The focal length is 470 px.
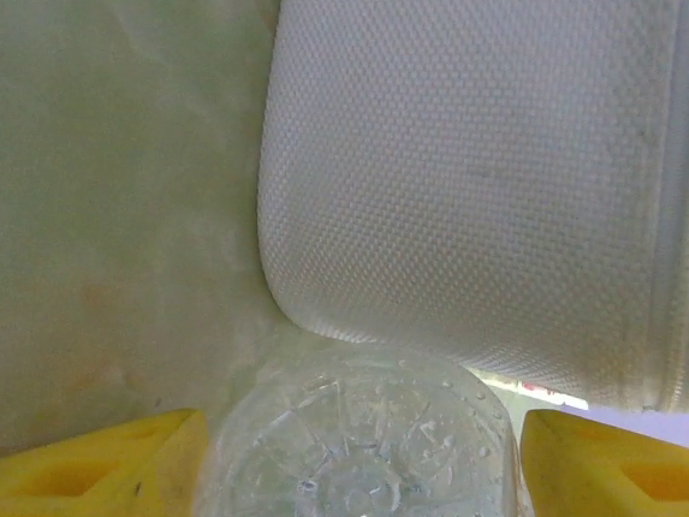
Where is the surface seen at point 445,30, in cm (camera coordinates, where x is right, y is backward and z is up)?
(1.7, -7.9, 3.8)

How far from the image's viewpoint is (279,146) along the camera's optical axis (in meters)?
0.101

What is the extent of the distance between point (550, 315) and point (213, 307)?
0.226 ft

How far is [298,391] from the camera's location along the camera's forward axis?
0.109 m

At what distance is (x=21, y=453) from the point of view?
0.239 ft

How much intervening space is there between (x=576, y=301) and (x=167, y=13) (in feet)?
0.284

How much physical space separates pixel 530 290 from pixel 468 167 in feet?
0.072

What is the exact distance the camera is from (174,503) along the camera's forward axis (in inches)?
3.19

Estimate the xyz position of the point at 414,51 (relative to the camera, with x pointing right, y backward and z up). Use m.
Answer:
(0.012, -0.082, 0.036)

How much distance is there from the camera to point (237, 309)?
0.363ft

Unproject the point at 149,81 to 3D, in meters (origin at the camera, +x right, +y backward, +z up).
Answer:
(-0.035, -0.086, 0.032)

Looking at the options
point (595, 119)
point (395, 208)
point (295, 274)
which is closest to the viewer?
point (595, 119)

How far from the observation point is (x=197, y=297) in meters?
0.101

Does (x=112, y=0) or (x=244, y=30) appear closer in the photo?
(x=112, y=0)

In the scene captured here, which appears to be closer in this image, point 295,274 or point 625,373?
point 625,373

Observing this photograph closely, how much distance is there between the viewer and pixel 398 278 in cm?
8.9

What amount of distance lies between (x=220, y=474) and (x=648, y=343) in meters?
0.084

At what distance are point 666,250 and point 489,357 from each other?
0.121ft

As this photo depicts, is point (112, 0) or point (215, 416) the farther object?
point (215, 416)

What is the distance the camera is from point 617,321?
0.220 feet

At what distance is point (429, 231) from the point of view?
0.268 ft

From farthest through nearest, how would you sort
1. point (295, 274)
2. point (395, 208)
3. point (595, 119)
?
point (295, 274) > point (395, 208) > point (595, 119)
